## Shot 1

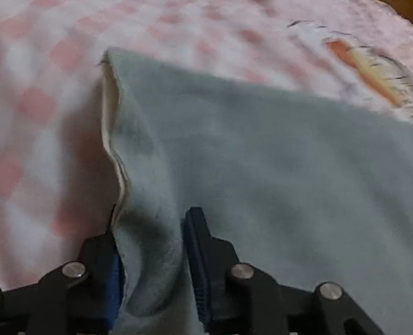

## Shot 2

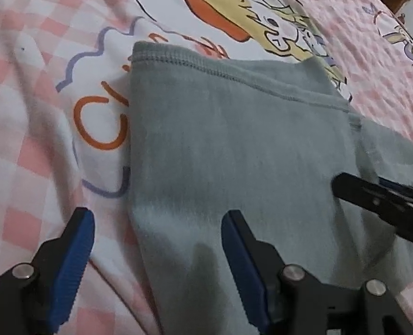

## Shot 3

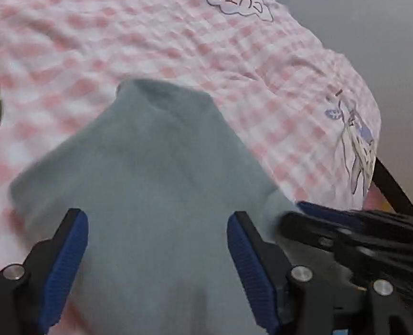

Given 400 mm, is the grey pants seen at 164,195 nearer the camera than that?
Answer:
yes
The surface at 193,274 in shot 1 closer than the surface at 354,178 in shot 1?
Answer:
yes
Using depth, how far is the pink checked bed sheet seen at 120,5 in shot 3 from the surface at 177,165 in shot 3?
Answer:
311 mm
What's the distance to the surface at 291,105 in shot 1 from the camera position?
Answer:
168 mm
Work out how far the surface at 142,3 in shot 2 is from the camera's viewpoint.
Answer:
220 mm
